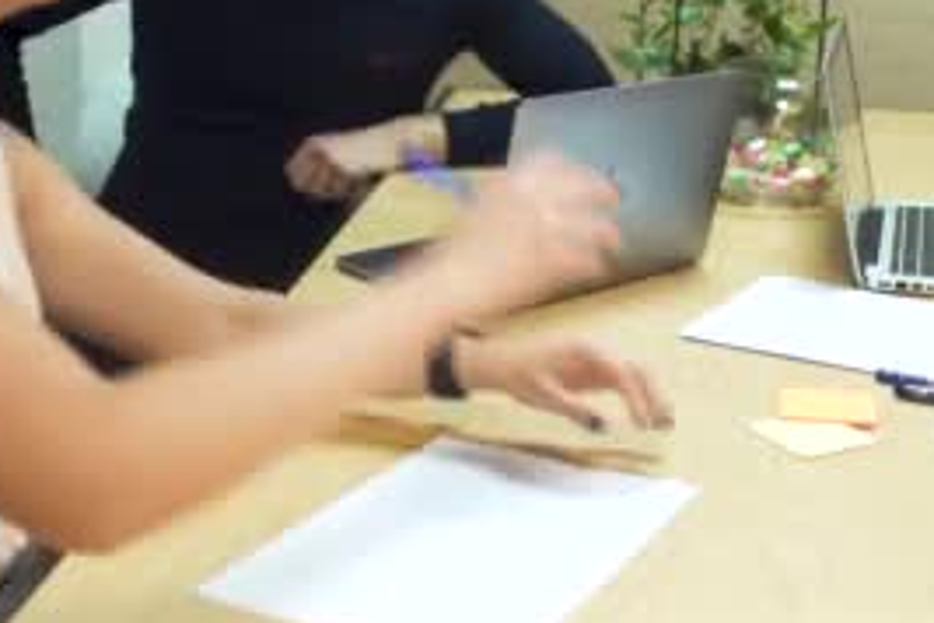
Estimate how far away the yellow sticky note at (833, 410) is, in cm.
143.5
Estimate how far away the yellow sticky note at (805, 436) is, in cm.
139.3
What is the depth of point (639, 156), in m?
1.74
